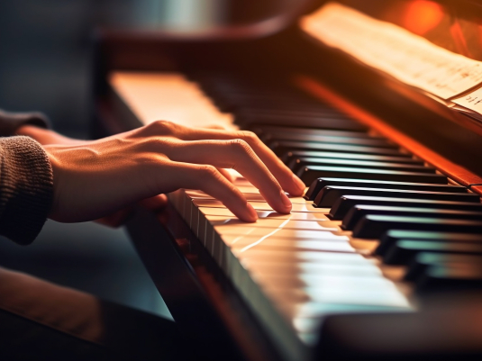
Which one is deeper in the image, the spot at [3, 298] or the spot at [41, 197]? spot at [3, 298]
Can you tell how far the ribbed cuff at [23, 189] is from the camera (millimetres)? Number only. 675
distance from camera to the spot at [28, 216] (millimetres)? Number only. 680
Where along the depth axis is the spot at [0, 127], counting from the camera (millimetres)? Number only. 927
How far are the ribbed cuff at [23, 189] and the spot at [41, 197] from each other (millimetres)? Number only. 13
